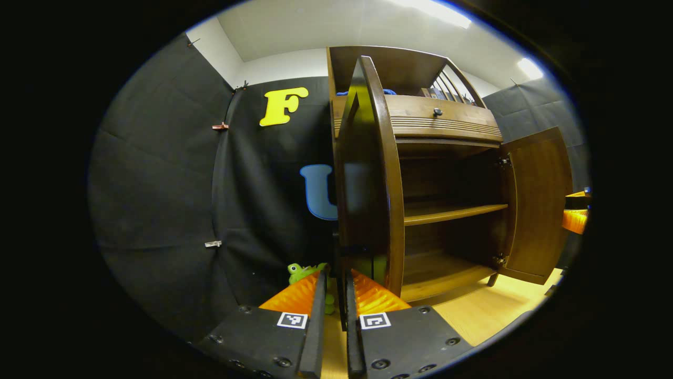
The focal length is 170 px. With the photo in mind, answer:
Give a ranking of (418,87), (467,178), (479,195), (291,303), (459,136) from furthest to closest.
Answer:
1. (418,87)
2. (467,178)
3. (479,195)
4. (459,136)
5. (291,303)

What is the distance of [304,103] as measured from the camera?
2.871ft

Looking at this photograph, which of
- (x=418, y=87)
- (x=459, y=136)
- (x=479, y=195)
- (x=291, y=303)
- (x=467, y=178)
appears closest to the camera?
(x=291, y=303)

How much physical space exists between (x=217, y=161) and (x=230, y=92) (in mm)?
597

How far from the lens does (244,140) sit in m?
0.803

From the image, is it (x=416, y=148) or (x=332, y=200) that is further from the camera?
(x=332, y=200)

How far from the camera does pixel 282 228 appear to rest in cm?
80.7

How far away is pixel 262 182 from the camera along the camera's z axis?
31.43 inches

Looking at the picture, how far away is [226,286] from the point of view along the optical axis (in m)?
0.617

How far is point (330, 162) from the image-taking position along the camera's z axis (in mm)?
847

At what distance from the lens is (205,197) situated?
0.645 metres

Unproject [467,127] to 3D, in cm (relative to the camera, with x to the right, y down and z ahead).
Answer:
(39.2, -21.8, 34.7)

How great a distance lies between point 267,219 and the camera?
79.6 cm

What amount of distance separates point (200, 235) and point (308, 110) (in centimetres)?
94.5

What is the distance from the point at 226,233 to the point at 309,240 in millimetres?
442

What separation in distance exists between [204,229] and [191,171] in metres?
0.315

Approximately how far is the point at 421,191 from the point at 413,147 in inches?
13.85

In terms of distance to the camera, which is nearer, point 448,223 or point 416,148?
point 416,148

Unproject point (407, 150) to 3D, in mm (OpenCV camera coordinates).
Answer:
(222, -145, 467)

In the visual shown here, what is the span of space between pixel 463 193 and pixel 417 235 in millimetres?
328

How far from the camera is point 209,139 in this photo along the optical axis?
0.680 m

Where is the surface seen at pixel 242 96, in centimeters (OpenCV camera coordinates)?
(-63.0, -73.7, 84.1)

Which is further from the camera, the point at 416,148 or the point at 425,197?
the point at 425,197
